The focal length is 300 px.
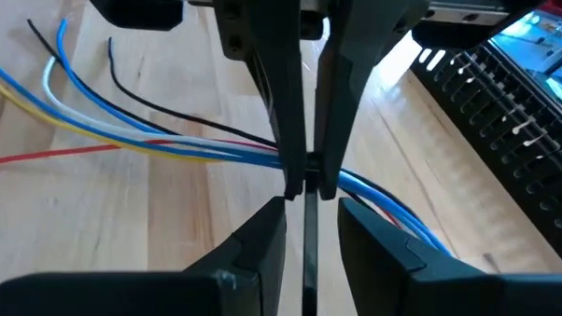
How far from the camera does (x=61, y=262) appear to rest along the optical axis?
12.3cm

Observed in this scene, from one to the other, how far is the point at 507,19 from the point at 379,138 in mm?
116

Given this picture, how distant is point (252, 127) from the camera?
19.9 cm

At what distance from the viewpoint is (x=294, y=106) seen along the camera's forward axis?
106 millimetres

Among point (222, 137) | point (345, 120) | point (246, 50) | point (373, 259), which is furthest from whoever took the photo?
point (222, 137)

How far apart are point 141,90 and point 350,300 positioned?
17.0 cm

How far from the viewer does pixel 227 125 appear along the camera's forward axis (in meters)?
0.193

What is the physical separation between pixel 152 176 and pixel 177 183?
1.3cm

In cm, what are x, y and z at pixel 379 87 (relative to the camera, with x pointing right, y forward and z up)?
(9.1, 27.8, 6.5)

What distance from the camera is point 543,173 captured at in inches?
8.55

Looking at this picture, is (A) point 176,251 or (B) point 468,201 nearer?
(A) point 176,251

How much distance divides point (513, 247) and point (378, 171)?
0.354 feet

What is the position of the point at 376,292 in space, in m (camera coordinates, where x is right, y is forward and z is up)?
(0.023, 0.072, -0.033)

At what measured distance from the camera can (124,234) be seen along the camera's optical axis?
0.136 meters

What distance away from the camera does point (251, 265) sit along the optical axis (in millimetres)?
59

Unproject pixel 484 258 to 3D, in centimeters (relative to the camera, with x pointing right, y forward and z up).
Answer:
(13.1, 19.1, -6.5)

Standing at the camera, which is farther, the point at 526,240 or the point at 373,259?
the point at 526,240

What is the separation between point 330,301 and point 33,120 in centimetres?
17.5

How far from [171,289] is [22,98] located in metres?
0.184

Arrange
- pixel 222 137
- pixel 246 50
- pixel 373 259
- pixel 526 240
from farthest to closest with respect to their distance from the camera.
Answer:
pixel 526 240
pixel 222 137
pixel 246 50
pixel 373 259

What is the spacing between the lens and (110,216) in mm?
139

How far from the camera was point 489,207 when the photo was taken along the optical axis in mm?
223
